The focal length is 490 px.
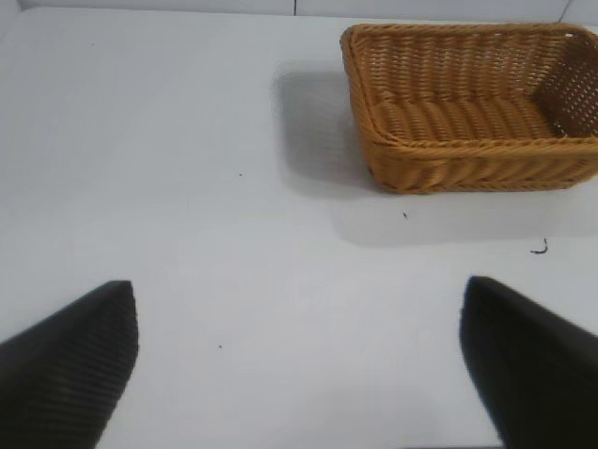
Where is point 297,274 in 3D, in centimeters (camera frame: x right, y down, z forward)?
(-0.1, 4.3, 42.0)

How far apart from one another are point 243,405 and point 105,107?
0.362 metres

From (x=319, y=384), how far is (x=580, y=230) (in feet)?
0.970

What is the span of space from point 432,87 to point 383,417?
367 millimetres

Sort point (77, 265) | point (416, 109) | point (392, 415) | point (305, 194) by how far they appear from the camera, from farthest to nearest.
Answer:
point (416, 109) > point (305, 194) > point (77, 265) > point (392, 415)

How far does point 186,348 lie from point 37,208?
0.202 m

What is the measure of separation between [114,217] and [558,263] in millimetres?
406

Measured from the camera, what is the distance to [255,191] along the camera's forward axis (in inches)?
18.66

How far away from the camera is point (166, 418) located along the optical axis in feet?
1.137

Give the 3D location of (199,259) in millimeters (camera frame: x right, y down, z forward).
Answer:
(-86, 30, 424)

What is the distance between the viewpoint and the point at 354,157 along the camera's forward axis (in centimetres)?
50.8

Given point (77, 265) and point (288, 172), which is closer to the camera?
point (77, 265)

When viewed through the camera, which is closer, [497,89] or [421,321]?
[421,321]

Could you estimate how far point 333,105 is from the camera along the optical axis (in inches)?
22.16

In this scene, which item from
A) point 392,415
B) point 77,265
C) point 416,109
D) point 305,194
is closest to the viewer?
point 392,415

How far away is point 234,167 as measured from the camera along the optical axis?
492 mm

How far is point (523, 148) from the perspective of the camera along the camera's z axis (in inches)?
15.73

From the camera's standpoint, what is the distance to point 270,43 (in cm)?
63.5

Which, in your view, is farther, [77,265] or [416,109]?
[416,109]

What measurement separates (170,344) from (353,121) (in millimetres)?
310

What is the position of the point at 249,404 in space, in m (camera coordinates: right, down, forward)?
(-0.035, 0.129, 0.355)

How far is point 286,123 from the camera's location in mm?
539

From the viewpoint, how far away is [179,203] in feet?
1.509
